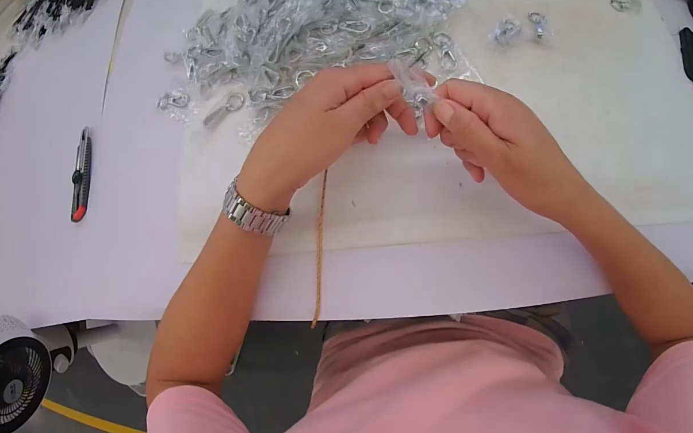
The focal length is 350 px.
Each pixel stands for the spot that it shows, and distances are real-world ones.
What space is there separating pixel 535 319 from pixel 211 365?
0.421m

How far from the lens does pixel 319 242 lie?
1.141 ft

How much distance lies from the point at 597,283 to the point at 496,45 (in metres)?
0.283

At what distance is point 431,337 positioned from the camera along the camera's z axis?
43.3 cm

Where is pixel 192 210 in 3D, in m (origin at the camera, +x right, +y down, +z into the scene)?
(-0.186, -0.011, 0.400)

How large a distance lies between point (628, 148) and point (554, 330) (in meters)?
0.279

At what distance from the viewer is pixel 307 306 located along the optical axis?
0.342m

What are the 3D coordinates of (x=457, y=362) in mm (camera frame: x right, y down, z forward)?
(106, 140, 307)

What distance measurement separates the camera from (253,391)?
109.8 centimetres

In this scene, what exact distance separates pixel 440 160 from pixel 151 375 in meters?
0.371

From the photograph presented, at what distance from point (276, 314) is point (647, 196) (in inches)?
17.12

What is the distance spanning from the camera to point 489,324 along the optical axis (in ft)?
1.418

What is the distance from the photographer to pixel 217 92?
402 mm

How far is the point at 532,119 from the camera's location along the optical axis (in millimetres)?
225

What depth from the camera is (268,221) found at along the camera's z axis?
11.03 inches

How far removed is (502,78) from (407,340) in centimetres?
35.0

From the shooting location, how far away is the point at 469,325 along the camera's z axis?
0.435 metres

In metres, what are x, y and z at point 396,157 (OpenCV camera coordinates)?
(0.050, -0.060, 0.355)
